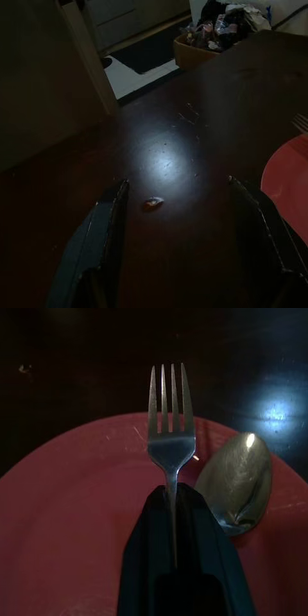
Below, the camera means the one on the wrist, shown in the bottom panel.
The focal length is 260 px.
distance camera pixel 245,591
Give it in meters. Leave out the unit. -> 0.064
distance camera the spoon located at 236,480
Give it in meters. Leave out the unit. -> 0.123
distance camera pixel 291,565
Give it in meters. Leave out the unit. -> 0.122
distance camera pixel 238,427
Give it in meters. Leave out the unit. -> 0.185
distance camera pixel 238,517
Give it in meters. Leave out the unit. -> 0.124
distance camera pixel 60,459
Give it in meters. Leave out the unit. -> 0.152
